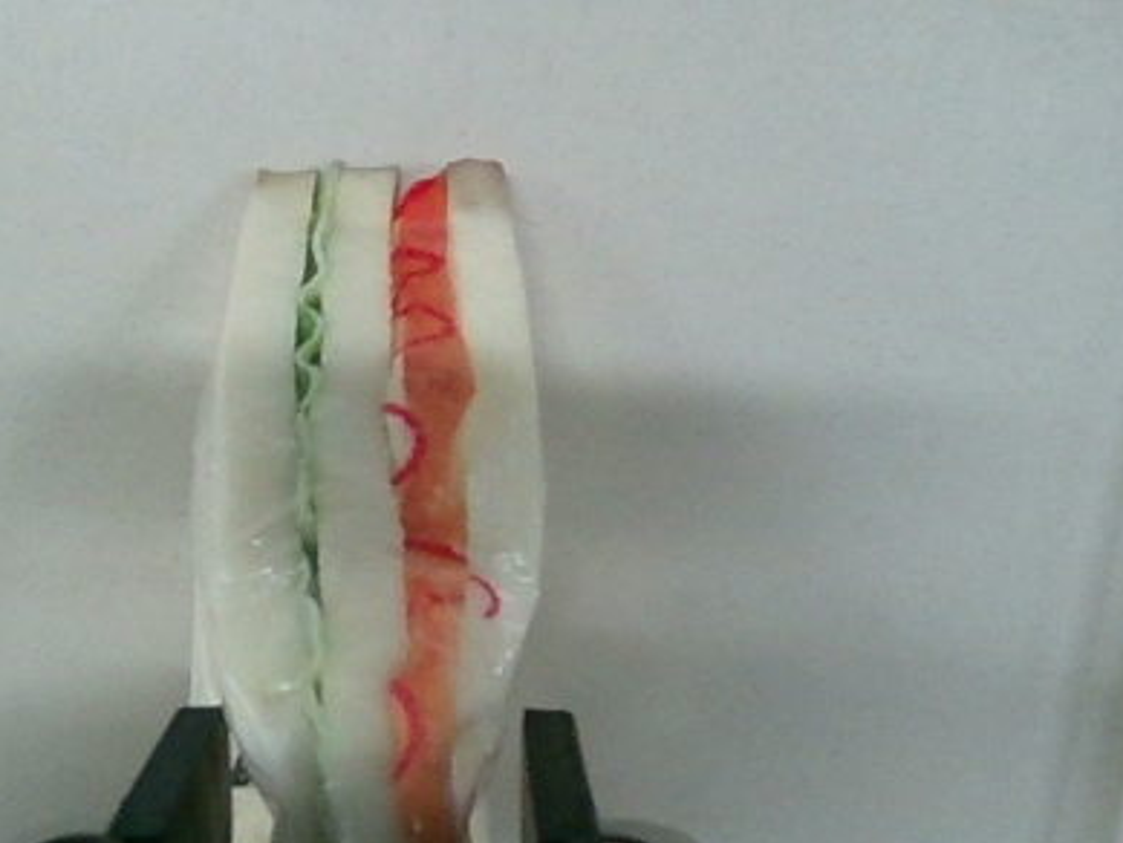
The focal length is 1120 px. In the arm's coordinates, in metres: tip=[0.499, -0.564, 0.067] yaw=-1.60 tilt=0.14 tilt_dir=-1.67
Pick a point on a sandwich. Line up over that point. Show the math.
Sandwich: at (370, 535)
Where the gripper would land: (381, 763)
Gap right in the image ~ 0.000 m
Gap up in the image ~ 0.035 m
Image right, in the arm's axes = (cos(yaw), sin(yaw)) = (cos(-1.60), sin(-1.60)) = (-0.029, -1.000)
Image up, in the arm's axes = (-sin(yaw), cos(yaw)) = (1.000, -0.029)
Move = gap right * image right + gap up * image up = 0.000 * (-0.029, -1.000) + 0.035 * (1.000, -0.029) = (0.035, -0.001) m
Goal = tip + move = (0.499, -0.564) + (0.035, -0.001) = (0.534, -0.565) m
Distance to move = sqrt(0.035**2 + (-0.001)**2) = 0.035 m
Lined up before moving (within 0.02 m)? 0.035 >= 0.02, so no
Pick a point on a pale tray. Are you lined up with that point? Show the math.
Pale tray: at (919, 217)
Where the gripper would land: (381, 763)
Gap right in the image ~ 0.114 m
Gap up in the image ~ 0.076 m
Image right, in the arm's axes = (cos(yaw), sin(yaw)) = (cos(-1.60), sin(-1.60)) = (-0.029, -1.000)
Image up, in the arm's axes = (-sin(yaw), cos(yaw)) = (1.000, -0.029)
Move = gap right * image right + gap up * image up = 0.114 * (-0.029, -1.000) + 0.076 * (1.000, -0.029) = (0.073, -0.116) m
Goal = tip + move = (0.499, -0.564) + (0.073, -0.116) = (0.572, -0.680) m
Distance to move = sqrt(0.073**2 + (-0.116)**2) = 0.137 m
Lined up (within 0.02 m)? 0.137 >= 0.02, so no
